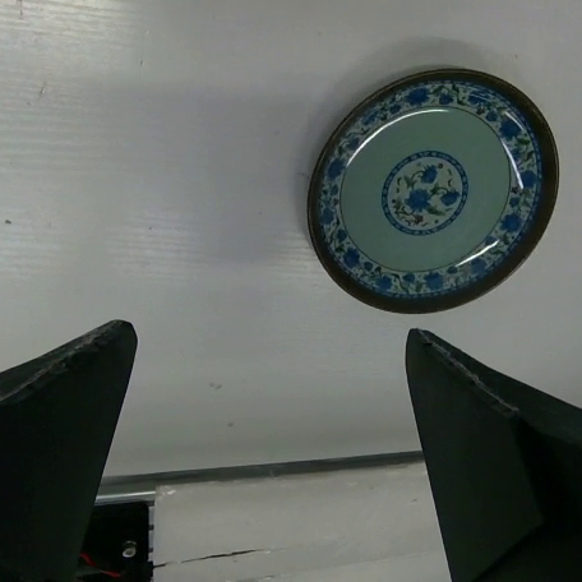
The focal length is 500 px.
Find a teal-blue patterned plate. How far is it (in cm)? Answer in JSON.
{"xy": [435, 179], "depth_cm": 31.0}
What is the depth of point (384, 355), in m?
0.376
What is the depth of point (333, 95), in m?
0.275
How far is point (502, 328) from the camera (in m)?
0.391
